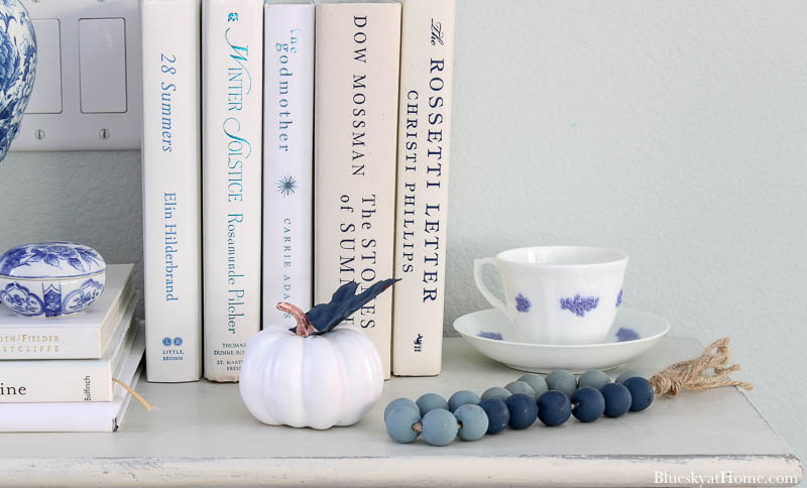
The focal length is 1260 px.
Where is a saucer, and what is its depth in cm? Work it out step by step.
Pixel: (561, 356)
Opposite edges: (454, 328), (656, 342)
Size in pixels = √((656 - 454)² + (342 - 328)²) = 202 px
Real size ≈ 13.8 cm
Depth = focal length · real size / size in pixels = 1260 · 13.8 / 202 = 86.1 cm
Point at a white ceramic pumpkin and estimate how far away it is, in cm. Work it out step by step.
Pixel: (312, 371)
Opposite edges: (239, 386), (380, 359)
Size in pixels = √((380 - 239)² + (386 - 359)²) = 144 px
Real size ≈ 8.7 cm
Depth = focal length · real size / size in pixels = 1260 · 8.7 / 144 = 76.1 cm
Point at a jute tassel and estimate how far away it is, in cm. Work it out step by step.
Pixel: (696, 371)
Opposite edges: (652, 384), (737, 364)
Size in pixels = √((737 - 652)² + (384 - 364)²) = 87 px
Real size ≈ 5.8 cm
Depth = focal length · real size / size in pixels = 1260 · 5.8 / 87 = 84.0 cm
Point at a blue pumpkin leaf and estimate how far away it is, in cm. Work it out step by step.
Pixel: (343, 305)
Opposite edges: (293, 331), (398, 279)
Size in pixels = √((398 - 293)² + (331 - 279)²) = 117 px
Real size ≈ 7.3 cm
Depth = focal length · real size / size in pixels = 1260 · 7.3 / 117 = 78.6 cm
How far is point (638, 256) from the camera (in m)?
0.983
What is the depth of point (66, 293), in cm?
76.7
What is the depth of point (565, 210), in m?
0.973
